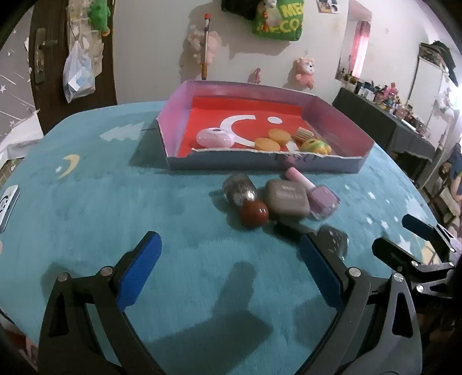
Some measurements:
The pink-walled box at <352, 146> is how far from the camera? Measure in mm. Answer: 268
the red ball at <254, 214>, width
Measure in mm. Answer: 27
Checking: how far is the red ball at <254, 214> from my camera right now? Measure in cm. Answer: 15.6
